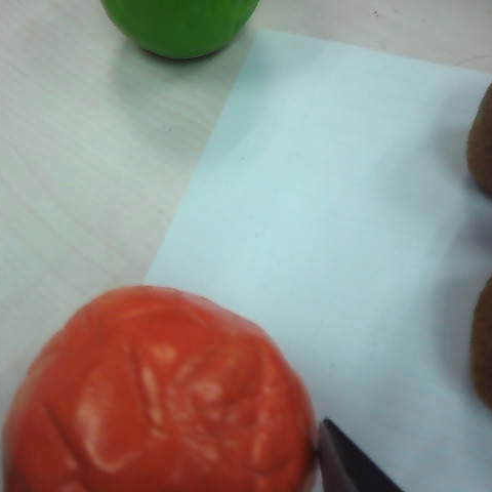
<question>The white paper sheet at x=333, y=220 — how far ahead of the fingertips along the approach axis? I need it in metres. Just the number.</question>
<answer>0.104</answer>
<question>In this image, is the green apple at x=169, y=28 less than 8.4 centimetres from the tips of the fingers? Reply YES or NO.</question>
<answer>NO</answer>
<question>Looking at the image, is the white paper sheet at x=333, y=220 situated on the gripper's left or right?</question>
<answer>right</answer>
